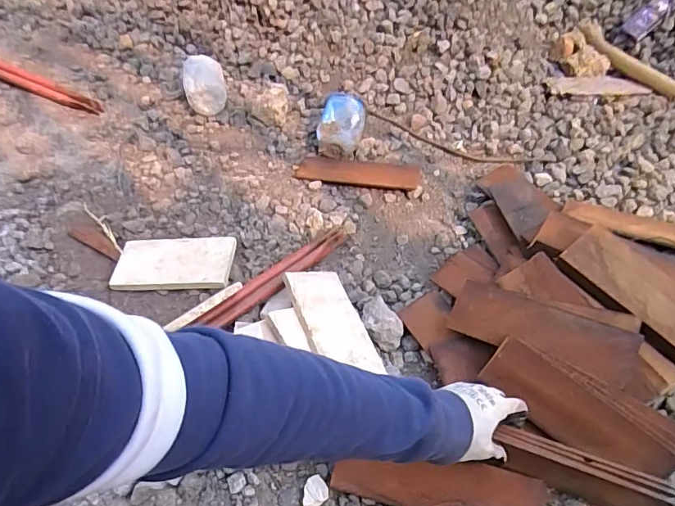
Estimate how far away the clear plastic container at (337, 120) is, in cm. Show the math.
Endpoints: (341, 91), (341, 156)
Actual size ≈ 13.4 cm
Apparent size = 156 - 91 = 65 px
Focal length ≈ 470 px
Depth = focal length × actual size / apparent size = 470 × 13.4 / 65 = 96.9 cm
